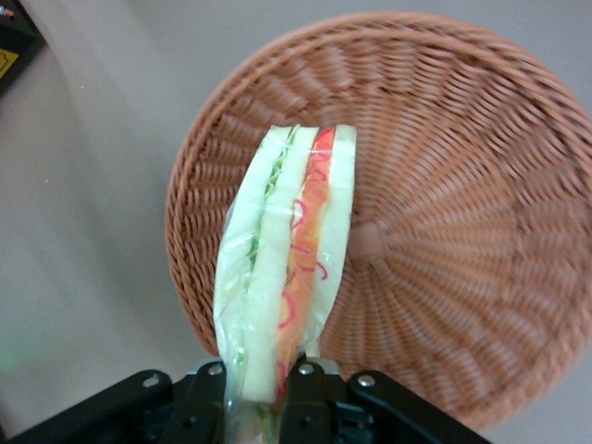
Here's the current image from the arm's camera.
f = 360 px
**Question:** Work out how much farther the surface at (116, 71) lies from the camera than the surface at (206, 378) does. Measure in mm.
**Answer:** I'd say 214 millimeters.

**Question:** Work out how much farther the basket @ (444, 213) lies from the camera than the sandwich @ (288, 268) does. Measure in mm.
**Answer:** I'd say 123 millimeters.

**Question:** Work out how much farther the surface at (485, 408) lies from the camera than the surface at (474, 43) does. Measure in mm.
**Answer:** I'd say 32 millimeters.

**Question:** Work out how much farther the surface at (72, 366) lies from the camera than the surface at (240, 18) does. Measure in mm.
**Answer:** I'd say 106 millimeters.

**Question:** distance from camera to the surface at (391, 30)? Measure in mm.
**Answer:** Maybe 214 millimeters.

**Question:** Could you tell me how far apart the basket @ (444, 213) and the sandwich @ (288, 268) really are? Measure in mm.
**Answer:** About 168 millimeters apart.

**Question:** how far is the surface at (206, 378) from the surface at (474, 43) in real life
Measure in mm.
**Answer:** approx 221 millimeters

